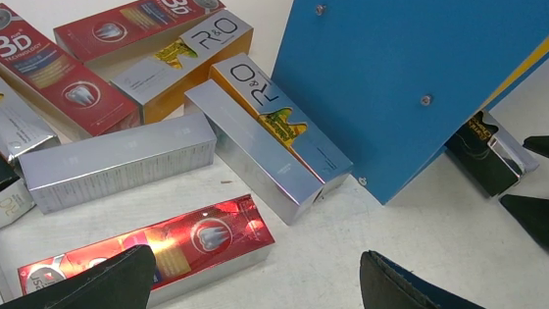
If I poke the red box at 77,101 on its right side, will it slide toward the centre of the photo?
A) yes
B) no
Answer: B
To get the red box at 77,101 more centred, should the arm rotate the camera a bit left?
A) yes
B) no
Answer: A
